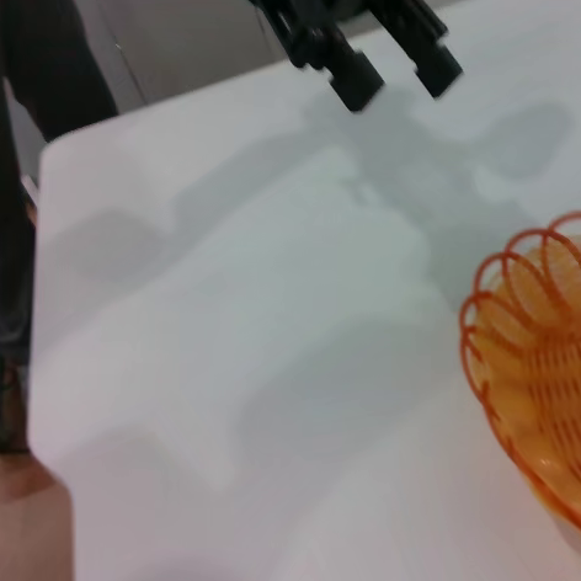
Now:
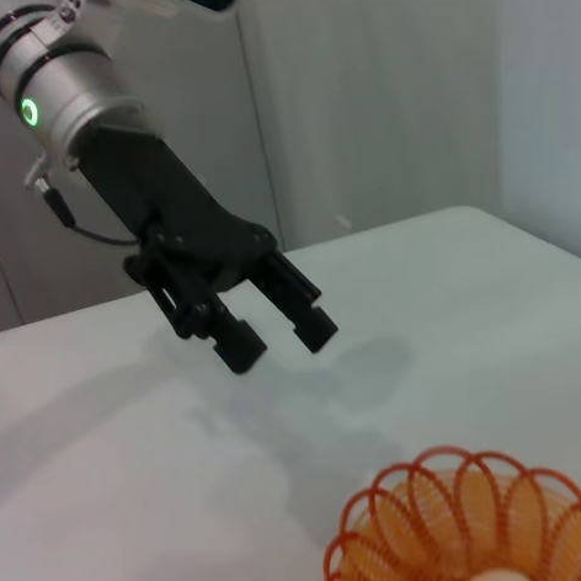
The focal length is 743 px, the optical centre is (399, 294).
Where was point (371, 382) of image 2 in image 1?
[498, 151]
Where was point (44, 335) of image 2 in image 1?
[176, 111]
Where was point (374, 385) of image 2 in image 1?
[502, 155]
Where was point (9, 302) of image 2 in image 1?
[132, 86]
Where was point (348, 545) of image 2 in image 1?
[482, 304]
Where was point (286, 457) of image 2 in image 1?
[415, 226]
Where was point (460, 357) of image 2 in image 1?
out of view
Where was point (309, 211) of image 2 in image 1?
out of view
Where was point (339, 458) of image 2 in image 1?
[467, 227]
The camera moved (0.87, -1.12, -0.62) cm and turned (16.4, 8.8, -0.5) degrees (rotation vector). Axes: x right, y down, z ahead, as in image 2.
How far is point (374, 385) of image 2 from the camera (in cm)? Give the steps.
Same point in image 1: (502, 155)
Lens distortion: small
Corrected for the turn = (502, 155) rotated by (-16.4, -8.8, 0.5) degrees = (386, 371)
Parallax in y = 371 - 385 = -14 px
Pixels from centre = 371 - 294 = 77 px
Depth = (focal length · move down - pixels from centre · move ahead) / parallax = (743 · (-1.12) - 77 · (-0.62)) / (-14) = (-832.16 - (-47.74)) / (-14) = -784.42 / (-14) = 56.0 cm
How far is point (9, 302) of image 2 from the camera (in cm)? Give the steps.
Same point in image 1: (132, 86)
Lens distortion: small
Corrected for the turn = (132, 86) rotated by (-16.4, -8.8, 0.5) degrees = (9, 295)
Parallax in y = 295 - 302 = -7 px, too small to triangulate
Depth ≈ 195.0 cm
